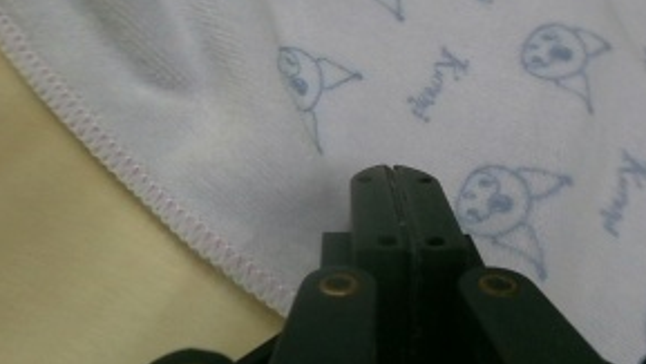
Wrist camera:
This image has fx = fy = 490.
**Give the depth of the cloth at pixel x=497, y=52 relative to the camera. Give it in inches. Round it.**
Looks like 6 inches.

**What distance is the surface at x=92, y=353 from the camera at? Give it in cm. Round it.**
Roughly 10 centimeters from the viewpoint.

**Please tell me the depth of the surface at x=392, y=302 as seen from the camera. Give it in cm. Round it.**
I'd estimate 8 centimeters.

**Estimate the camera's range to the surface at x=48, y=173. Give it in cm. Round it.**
Looks like 11 centimeters.

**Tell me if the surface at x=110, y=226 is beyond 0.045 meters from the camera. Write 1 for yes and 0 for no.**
1

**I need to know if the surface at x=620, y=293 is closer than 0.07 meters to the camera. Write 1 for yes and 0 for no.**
0

